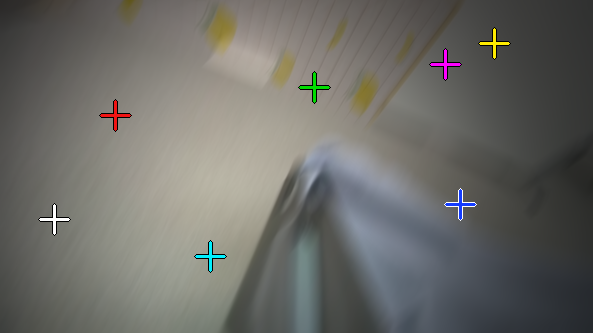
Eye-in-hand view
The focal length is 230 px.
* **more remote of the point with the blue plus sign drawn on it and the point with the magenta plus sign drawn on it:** The point with the magenta plus sign drawn on it
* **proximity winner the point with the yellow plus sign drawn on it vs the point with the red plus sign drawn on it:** The point with the red plus sign drawn on it
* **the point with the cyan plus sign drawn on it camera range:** 18.4 centimeters
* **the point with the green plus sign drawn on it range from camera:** 93.6 centimeters
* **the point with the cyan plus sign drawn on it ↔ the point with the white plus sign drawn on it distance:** 11.7 centimeters
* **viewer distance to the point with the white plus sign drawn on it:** 15.8 centimeters
